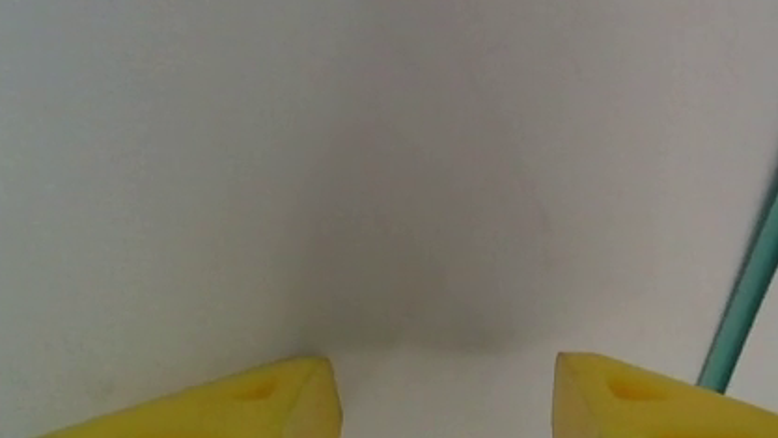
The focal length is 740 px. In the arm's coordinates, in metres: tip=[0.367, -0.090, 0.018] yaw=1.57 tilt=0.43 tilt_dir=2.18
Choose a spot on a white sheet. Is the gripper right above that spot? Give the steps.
White sheet: at (372, 13)
Spot straight below the gripper: (428, 377)
Offset right in the image ≈ -0.007 m
Offset up in the image ≈ 0.048 m
Image right, in the arm's axes = (cos(yaw), sin(yaw)) = (cos(1.57), sin(1.57)) = (0.001, 1.000)
Image up, in the arm's axes = (-sin(yaw), cos(yaw)) = (-1.000, 0.001)
Move = offset right × image right + offset up × image up = -0.007 × (0.001, 1.000) + 0.048 × (-1.000, 0.001) = (-0.048, -0.007) m
Target = tip + move = (0.367, -0.090) + (-0.048, -0.007) = (0.319, -0.097) m
Length of the move = √((-0.048)² + (-0.007)²) = 0.049 m
Lined up (within 0.02 m)? 0.049 ≥ 0.02, so no
